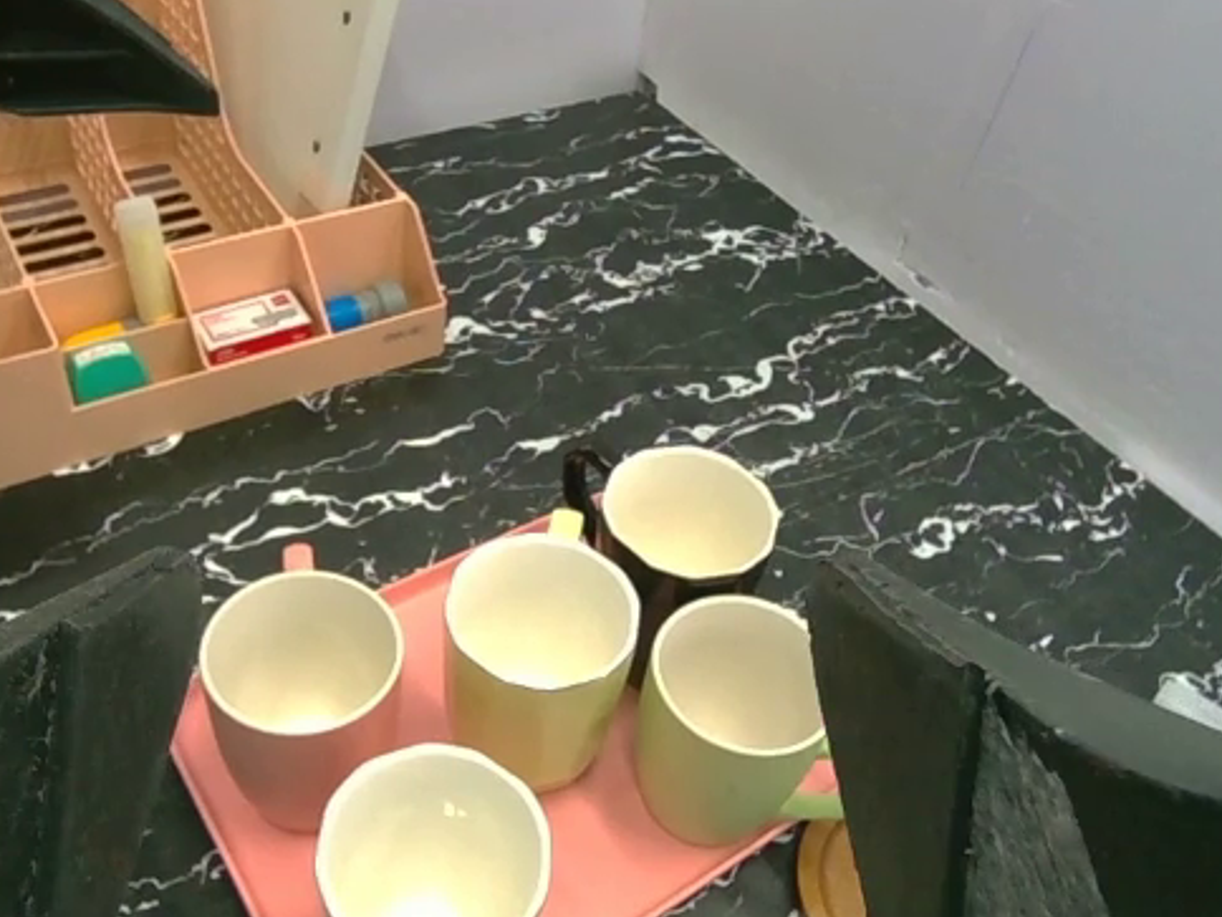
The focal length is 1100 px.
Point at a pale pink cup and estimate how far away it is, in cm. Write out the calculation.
Pixel: (304, 640)
Edges: (225, 764), (381, 598)
Size in the image = √((381 − 225)² + (764 − 598)²) = 228 px
Physical size ≈ 9.2 cm
Depth = focal length × physical size ÷ size in the image = 1100 × 9.2 ÷ 228 = 44.4 cm
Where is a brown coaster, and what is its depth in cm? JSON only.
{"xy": [831, 898], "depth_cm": 49.6}
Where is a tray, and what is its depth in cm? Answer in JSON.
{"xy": [629, 872], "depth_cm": 50.1}
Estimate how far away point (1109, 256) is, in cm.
74.5
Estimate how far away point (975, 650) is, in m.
0.104
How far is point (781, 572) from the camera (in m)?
0.646
